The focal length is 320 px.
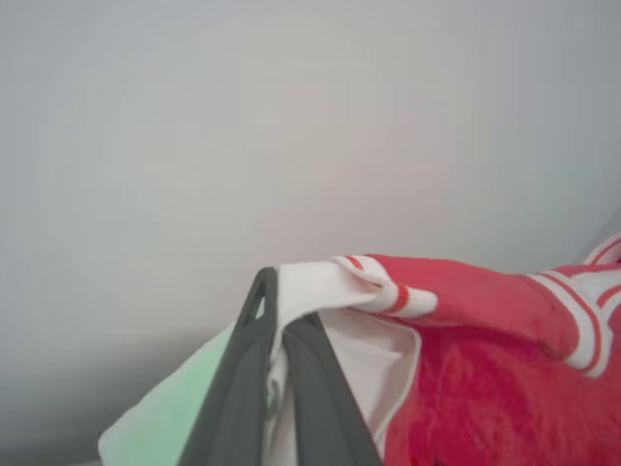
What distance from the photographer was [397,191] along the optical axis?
0.289 m

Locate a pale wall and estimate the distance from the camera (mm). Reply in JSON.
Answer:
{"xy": [160, 129], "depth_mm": 195}

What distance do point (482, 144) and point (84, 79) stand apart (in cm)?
31.4

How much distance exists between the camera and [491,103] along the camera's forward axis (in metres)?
0.284

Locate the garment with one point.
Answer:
[484, 389]

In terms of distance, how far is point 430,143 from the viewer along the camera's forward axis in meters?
0.274

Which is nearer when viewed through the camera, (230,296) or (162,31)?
(162,31)

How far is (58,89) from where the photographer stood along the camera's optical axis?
163 mm

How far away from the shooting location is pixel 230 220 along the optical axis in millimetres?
247

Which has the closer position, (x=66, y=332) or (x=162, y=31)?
(x=162, y=31)

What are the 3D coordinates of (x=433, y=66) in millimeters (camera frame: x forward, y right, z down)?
(241, 92, -126)

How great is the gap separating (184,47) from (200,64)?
13 mm

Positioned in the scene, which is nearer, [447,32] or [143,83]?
[143,83]

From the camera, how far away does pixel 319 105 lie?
22.4cm

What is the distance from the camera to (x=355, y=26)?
205mm

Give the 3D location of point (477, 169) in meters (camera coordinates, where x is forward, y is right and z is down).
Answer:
(0.311, 0.158, -0.060)

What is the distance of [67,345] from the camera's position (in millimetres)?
259

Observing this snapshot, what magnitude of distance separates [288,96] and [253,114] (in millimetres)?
27
